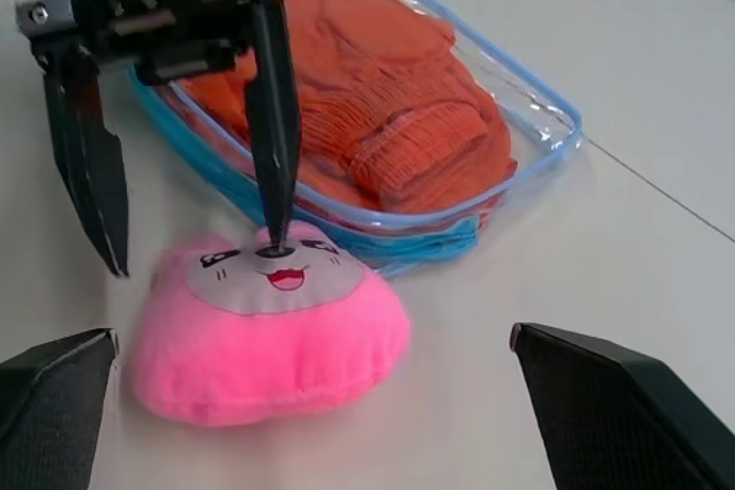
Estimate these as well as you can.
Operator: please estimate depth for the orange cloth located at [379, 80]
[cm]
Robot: 30.2 centimetres.
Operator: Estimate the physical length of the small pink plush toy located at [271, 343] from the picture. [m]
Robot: 0.090 metres.
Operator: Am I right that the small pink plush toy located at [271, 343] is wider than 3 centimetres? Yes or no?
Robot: Yes.
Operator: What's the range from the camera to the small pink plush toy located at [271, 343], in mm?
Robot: 178 millimetres.
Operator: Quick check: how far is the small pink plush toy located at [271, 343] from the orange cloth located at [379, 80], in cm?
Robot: 18.7 centimetres.
